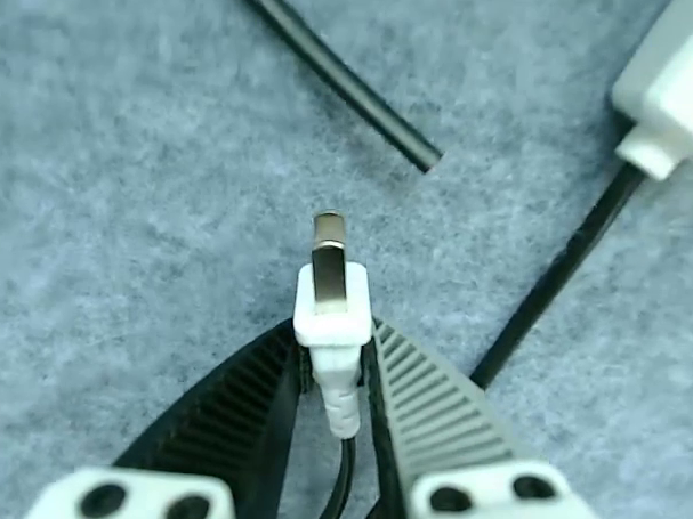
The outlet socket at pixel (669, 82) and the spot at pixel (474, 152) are 39 mm apart.
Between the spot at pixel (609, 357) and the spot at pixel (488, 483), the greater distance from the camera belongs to the spot at pixel (609, 357).
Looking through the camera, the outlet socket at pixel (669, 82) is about 94 mm away.
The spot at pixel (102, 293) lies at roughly 127 mm from the camera.
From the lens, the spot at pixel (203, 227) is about 122 mm away.
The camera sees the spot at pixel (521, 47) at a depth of 109 mm.
